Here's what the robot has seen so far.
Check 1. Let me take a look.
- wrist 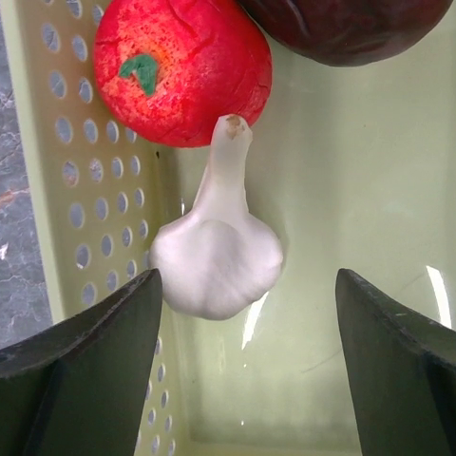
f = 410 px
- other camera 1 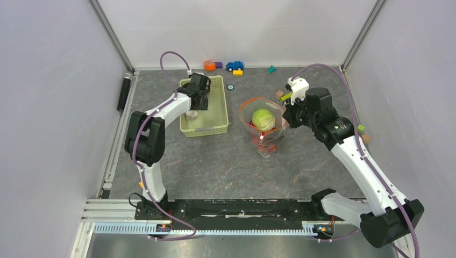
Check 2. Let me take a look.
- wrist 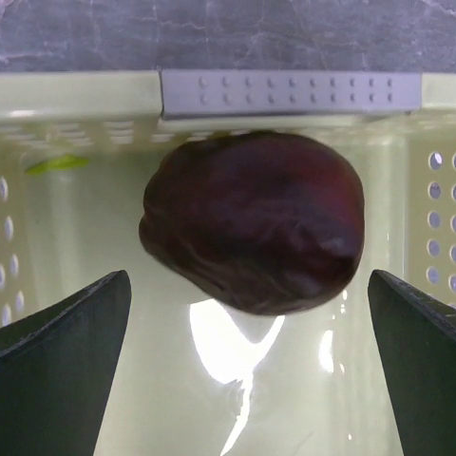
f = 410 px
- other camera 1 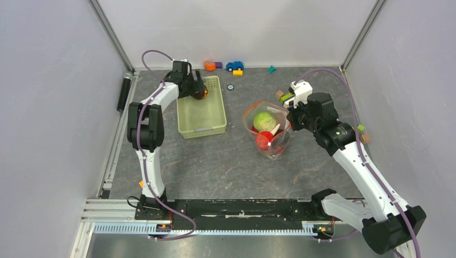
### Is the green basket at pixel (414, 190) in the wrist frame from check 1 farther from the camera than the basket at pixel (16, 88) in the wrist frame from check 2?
yes

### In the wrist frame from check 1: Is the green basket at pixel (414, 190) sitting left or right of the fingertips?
right

